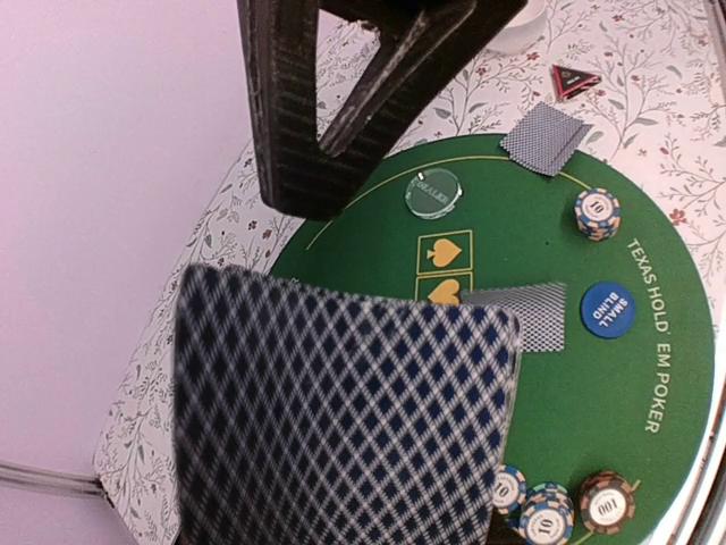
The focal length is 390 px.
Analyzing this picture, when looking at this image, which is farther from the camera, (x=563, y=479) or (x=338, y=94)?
(x=338, y=94)

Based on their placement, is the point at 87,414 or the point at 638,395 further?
the point at 87,414

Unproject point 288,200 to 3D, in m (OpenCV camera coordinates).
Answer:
(-0.015, -0.014, 0.079)

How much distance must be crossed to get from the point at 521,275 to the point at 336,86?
1.465ft

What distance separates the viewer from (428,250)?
1.251 feet

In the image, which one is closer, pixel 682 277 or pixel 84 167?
pixel 682 277

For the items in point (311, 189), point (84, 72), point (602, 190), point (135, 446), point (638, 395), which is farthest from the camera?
point (135, 446)

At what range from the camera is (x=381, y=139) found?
0.080 m

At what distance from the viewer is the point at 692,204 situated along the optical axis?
265 mm

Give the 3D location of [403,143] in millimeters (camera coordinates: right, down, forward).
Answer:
(54, -155, 464)

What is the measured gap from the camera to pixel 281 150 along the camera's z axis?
7.3cm

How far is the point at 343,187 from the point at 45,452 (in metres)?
0.710

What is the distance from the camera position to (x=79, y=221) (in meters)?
0.454

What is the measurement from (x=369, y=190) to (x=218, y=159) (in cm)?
31.7

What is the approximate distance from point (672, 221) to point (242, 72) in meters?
0.662

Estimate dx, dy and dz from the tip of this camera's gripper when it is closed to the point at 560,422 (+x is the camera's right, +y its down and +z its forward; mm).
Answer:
(156, 69, 164)

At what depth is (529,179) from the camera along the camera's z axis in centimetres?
35.9

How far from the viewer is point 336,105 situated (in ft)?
1.868

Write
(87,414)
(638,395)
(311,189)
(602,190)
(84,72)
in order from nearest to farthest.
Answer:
(311,189)
(638,395)
(602,190)
(84,72)
(87,414)

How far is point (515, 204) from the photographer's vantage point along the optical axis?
355mm

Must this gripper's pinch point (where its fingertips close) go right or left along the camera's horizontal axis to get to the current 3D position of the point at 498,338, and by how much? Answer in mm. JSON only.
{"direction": "right", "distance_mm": 21}

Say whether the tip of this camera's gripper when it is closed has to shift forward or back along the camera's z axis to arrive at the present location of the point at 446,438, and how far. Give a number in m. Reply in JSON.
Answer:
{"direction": "back", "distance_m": 0.040}

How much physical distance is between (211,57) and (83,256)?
375mm

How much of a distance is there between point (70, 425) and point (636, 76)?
957 millimetres

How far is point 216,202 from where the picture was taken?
24.06 inches

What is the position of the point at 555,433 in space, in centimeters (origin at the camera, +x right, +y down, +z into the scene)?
(15.2, 12.8, 25.7)

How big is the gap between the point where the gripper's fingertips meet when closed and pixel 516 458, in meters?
0.231
